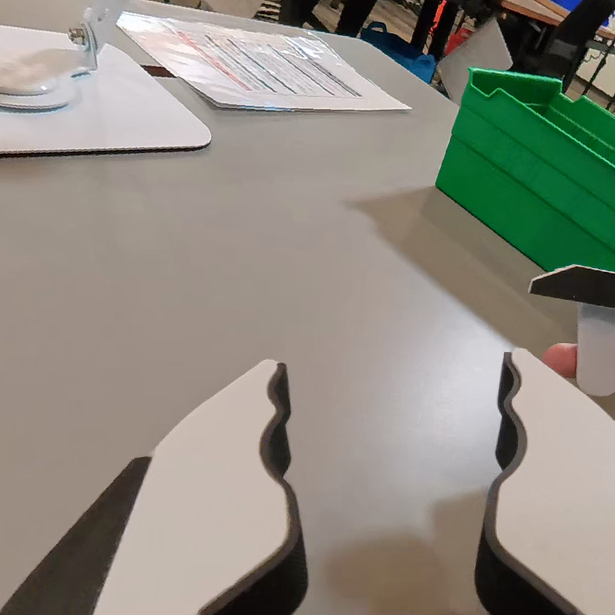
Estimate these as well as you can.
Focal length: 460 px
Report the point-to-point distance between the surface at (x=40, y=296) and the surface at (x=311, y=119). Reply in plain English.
As the crow flies, the surface at (x=40, y=296) to the surface at (x=311, y=119) is 34.8cm.
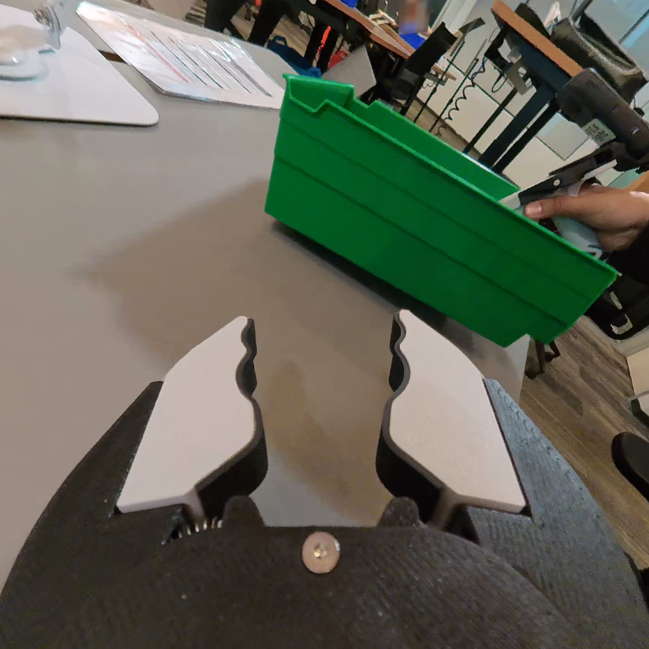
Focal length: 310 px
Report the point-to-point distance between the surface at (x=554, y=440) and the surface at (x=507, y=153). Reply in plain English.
As the crow flies, the surface at (x=554, y=440) to the surface at (x=507, y=153) is 193.1cm.
